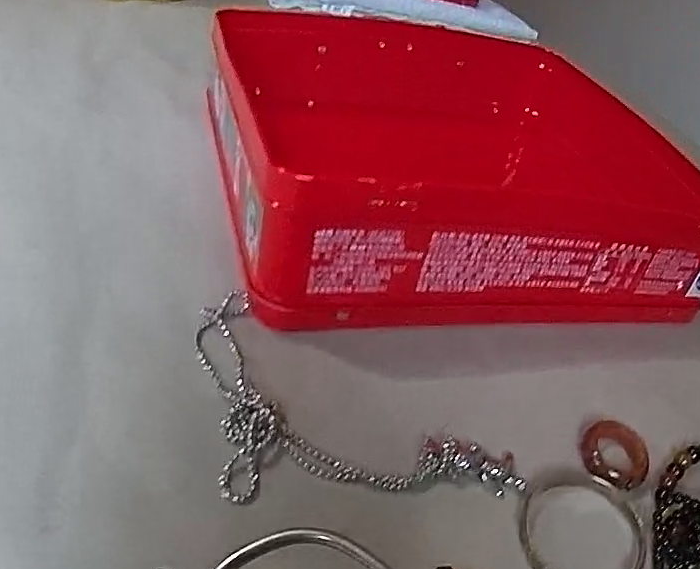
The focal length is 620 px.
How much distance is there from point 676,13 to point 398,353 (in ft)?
4.455

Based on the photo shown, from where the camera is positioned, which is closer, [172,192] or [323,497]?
[323,497]

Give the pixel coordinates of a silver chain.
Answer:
(248,432)

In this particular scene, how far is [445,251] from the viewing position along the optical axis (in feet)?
0.745

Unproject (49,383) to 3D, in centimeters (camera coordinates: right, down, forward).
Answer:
(-10.3, 3.1, 19.1)

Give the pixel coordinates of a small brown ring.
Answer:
(614, 453)

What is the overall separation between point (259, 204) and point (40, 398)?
0.330ft

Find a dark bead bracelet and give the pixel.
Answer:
[698,543]

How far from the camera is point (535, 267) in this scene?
24.4 cm

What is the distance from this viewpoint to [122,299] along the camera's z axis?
0.750 ft

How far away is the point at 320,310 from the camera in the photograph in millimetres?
231

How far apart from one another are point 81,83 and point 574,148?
346 mm

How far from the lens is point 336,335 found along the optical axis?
23.6 cm

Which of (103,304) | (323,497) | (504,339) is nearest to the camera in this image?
(323,497)

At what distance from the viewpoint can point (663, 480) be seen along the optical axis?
206mm

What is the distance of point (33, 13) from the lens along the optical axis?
0.542 m

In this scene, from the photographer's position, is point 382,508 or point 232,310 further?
point 232,310

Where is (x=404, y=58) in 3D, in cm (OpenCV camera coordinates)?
(3.9, -15.9, 40.8)

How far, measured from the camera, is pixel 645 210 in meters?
0.239

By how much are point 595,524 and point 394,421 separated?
8.1 centimetres

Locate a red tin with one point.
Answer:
(462,174)
